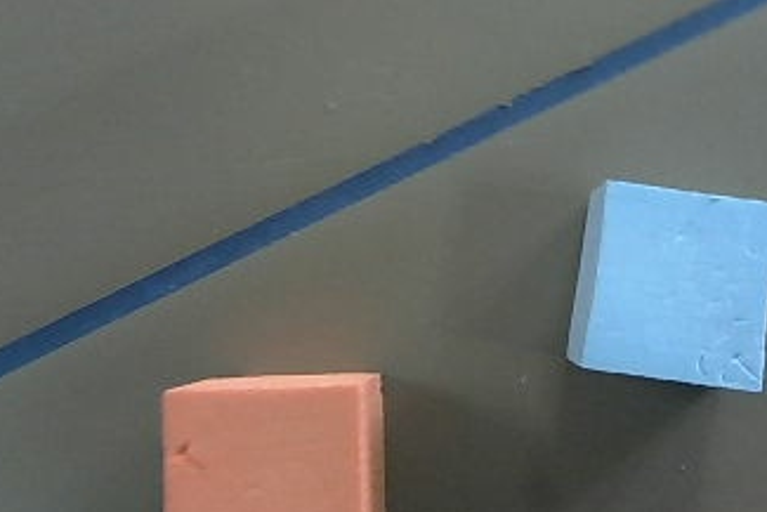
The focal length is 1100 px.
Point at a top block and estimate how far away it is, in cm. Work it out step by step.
Position in the image: (678, 263)
Edges: (664, 378), (689, 191)
Apparent span = √((689 - 664)² + (378 - 191)²) = 189 px
Real span ≈ 6.1 cm
Distance from the camera = focal length × real span / apparent span = 1100 × 6.1 / 189 = 35.5 cm
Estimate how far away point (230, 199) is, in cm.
41.7
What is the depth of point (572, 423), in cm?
41.2
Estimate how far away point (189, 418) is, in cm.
35.2
